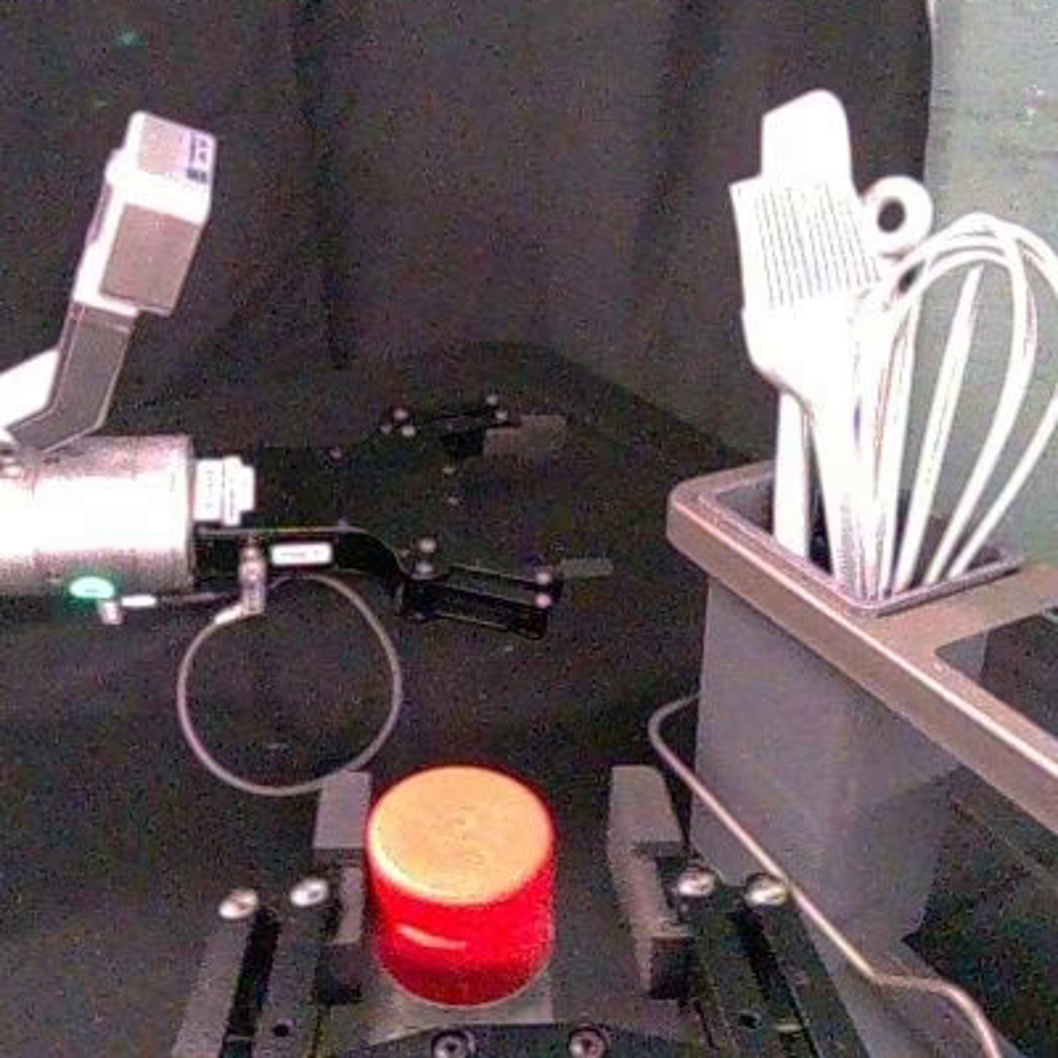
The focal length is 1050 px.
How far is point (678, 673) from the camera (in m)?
0.481
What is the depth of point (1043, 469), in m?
0.829
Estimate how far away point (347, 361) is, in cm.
86.3
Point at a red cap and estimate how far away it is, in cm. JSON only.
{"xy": [456, 837], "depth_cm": 14.0}
